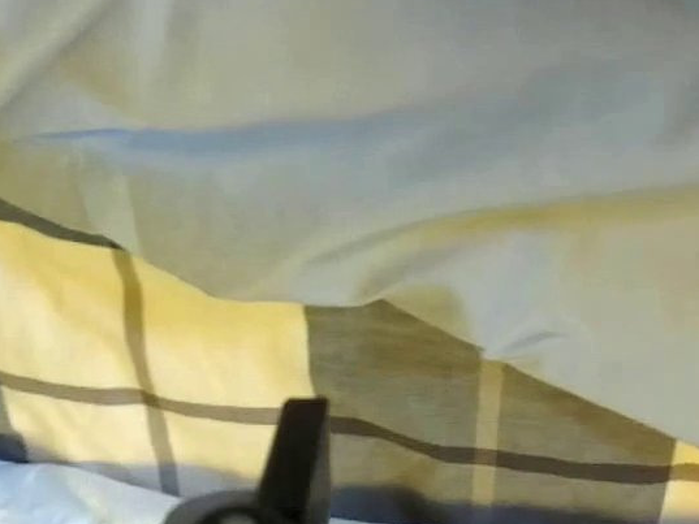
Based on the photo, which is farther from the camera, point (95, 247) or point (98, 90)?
point (95, 247)

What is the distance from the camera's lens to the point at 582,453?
1.290 feet

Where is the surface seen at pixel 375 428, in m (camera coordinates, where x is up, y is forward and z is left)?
(-0.073, 0.410, -0.011)

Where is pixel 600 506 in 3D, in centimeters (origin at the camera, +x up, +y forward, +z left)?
(-10.7, 40.4, -10.9)

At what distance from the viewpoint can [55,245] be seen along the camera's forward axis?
0.41 m

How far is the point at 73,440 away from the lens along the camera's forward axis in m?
0.46

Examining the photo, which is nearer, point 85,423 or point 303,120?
point 303,120

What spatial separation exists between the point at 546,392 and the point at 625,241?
0.251 feet

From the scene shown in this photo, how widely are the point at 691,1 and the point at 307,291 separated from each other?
167mm

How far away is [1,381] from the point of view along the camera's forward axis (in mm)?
454

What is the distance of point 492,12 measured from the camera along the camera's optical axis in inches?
12.66

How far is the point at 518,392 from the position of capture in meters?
0.39

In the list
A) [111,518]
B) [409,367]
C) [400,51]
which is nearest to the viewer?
[400,51]

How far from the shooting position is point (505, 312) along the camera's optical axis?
36.1cm

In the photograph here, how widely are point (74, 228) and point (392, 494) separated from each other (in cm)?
17.8

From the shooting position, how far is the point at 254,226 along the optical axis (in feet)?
1.17

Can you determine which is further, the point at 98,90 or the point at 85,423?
the point at 85,423

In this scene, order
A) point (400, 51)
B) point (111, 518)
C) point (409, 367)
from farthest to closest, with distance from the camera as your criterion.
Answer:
point (111, 518), point (409, 367), point (400, 51)

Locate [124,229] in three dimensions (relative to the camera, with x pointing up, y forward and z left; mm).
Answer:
(12, 374, 86)

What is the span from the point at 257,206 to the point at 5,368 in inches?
6.81

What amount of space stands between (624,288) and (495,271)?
49 millimetres

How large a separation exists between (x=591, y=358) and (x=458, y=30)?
0.14 m

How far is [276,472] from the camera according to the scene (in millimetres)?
130
